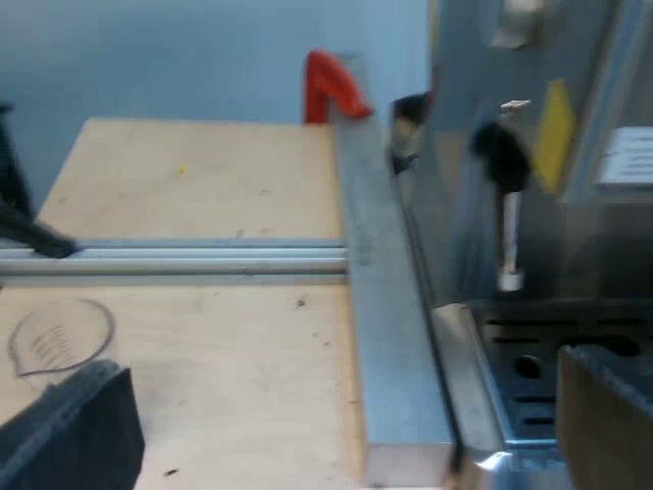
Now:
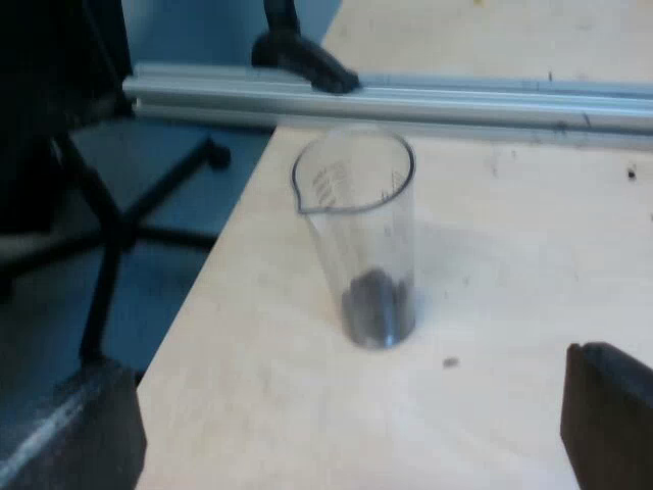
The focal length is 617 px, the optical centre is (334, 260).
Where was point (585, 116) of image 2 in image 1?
[262, 263]
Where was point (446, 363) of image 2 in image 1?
[168, 474]
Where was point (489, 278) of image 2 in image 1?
[199, 398]
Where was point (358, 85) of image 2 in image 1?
[77, 249]
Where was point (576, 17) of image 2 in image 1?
[258, 183]
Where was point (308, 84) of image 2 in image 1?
[31, 249]
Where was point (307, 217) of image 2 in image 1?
[24, 378]
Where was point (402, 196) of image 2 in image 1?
[108, 349]
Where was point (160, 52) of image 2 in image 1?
out of view
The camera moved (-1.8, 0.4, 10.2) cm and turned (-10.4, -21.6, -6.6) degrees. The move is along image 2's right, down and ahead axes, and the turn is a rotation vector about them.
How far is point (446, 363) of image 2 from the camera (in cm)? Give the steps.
Match in image 1: (168, 474)
Lens distortion: small
Without the rotation = (168, 474) rotated by (10.4, 21.6, 6.6) degrees = (391, 343)
Disparity in x = 391 - 446 = -55 px
Pixels from centre = 391 - 334 = 57 px
Depth = (focal length · move right - pixels from centre · move ahead) / disparity = (617 · (-1.8) - 57 · 10.2) / (-55) = (-1110.6 - 581.4) / (-55) = -1692 / (-55) = 30.8 cm
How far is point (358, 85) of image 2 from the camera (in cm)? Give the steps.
Match in image 1: (77, 249)
Lens distortion: small
Without the rotation = (77, 249) rotated by (10.4, 21.6, 6.6) degrees = (329, 124)
Disparity in y = 124 - 85 = 39 px
Pixels from centre = 124 - 260 = -136 px
Depth = (focal length · move down - pixels from centre · move ahead) / disparity = (617 · 0.4 - (-136) · 10.2) / 39 = (246.8 - (-1387.2)) / 39 = 1634 / 39 = 41.9 cm
